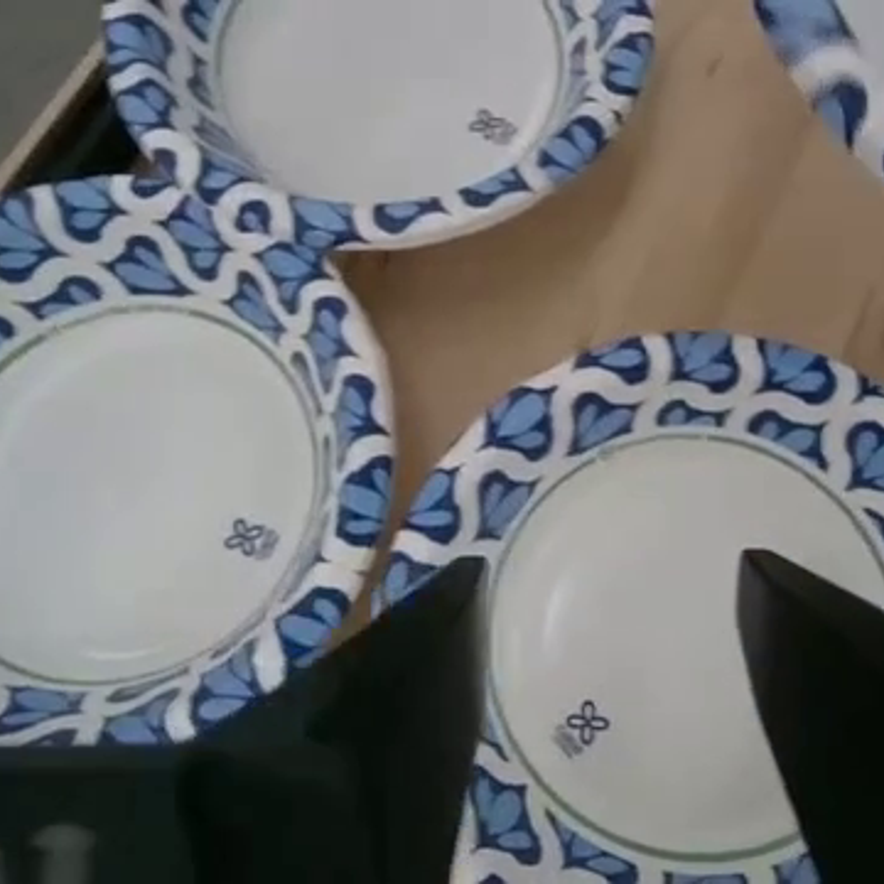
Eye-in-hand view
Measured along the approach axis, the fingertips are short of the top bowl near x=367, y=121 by 23.3 cm.
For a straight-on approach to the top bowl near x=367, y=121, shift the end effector 7.6 cm left and 7.1 cm up.
